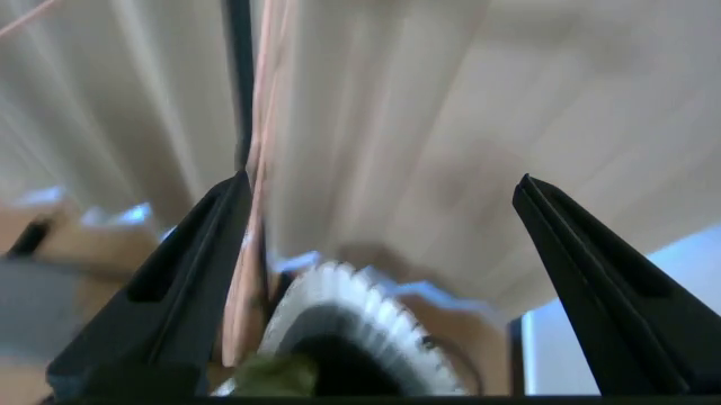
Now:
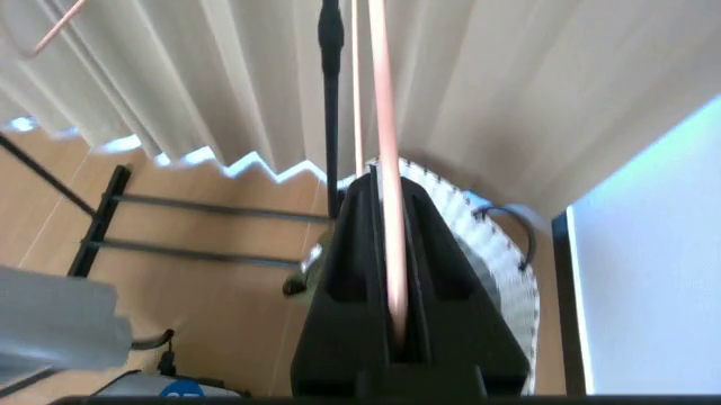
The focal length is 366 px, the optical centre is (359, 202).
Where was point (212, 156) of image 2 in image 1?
[148, 219]
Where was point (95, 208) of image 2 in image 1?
out of view
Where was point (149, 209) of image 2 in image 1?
[61, 276]
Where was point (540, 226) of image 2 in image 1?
[496, 327]
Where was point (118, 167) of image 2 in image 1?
[33, 223]
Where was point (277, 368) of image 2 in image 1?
out of view
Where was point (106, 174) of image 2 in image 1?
[16, 229]
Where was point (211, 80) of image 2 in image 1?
[148, 151]
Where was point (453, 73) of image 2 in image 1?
[416, 178]
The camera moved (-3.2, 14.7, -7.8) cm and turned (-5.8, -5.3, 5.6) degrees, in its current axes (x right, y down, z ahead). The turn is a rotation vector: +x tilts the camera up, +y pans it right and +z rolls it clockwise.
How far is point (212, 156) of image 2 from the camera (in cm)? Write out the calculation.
Same point in image 1: (148, 219)
Lens distortion: small
Corrected for the turn = (148, 219) rotated by (5.8, 5.3, -5.6) degrees = (192, 200)
Disparity in y = 200 - 156 = 44 px
Pixels from centre = 200 - 202 = -2 px
Depth = (focal length × move down - pixels from centre × move ahead) / disparity = (366 × 14.7 - (-2) × (-7.8)) / 44 = (5380.2 - 15.6) / 44 = 5364.6 / 44 = 121.9 cm
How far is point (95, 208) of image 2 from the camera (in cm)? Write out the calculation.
Same point in image 1: out of view, so can't triangulate
Depth by eye ≈ 110.3 cm
